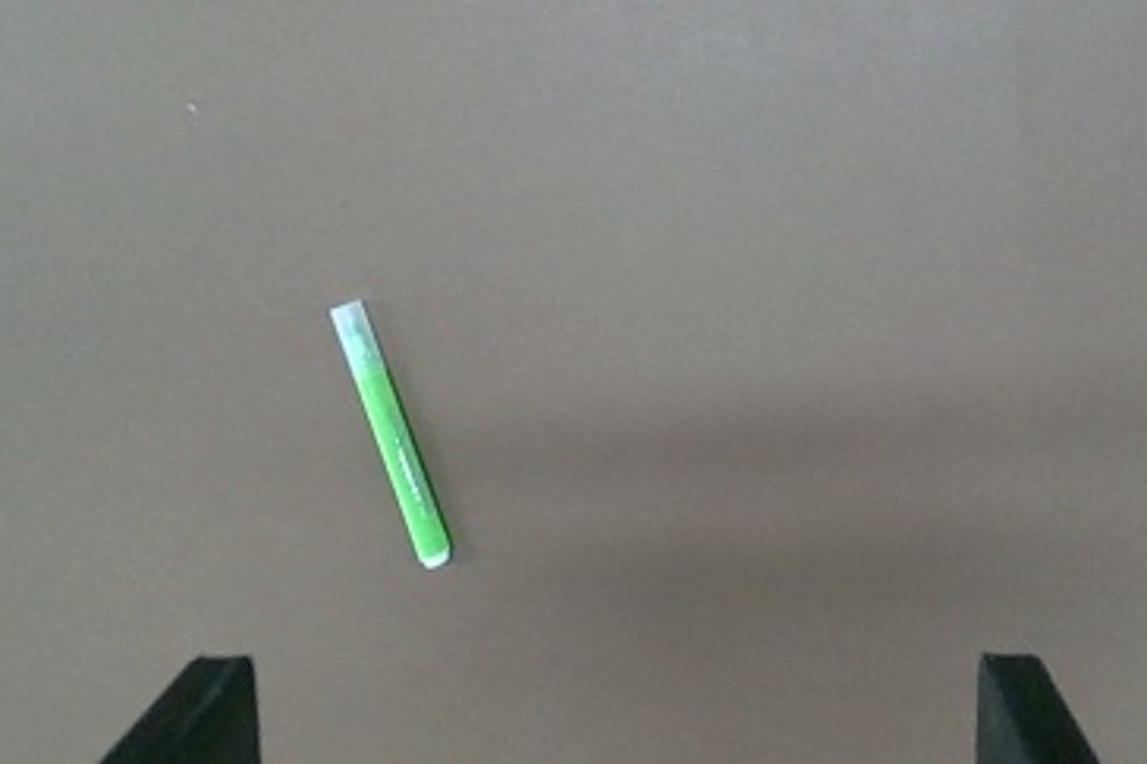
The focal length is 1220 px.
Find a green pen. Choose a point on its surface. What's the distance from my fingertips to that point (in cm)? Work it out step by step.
Where the fingertips would meet: pixel (621, 681), depth ≈ 16.4 cm
Green pen: pixel (350, 319), depth ≈ 57.2 cm
Forward = object depth - fingertip depth = 57.2 - 16.4 = 40.8 cm
Right of the fingertips ≈ -15.3 cm
Down from the fingertips ≈ -1.6 cm
Distance = √(forward² + right² + down²) = √(40.8² + (-15.3)² + (-1.6)²) = 43.6 cm
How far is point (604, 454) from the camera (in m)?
0.569
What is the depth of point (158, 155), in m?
0.578
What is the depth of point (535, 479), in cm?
57.3
